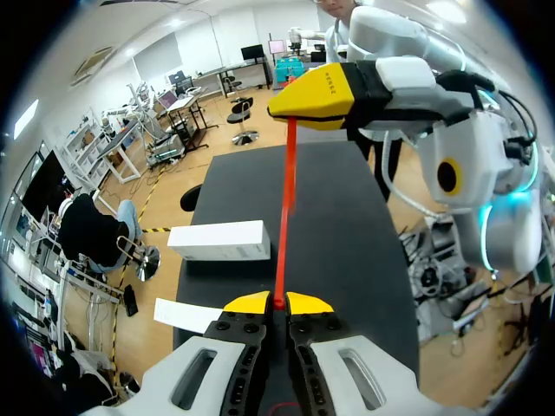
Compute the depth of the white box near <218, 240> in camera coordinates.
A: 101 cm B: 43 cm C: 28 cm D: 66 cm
B

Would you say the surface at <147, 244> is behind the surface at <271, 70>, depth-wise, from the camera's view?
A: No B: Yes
A

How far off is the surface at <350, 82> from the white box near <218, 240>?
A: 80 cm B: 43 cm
B

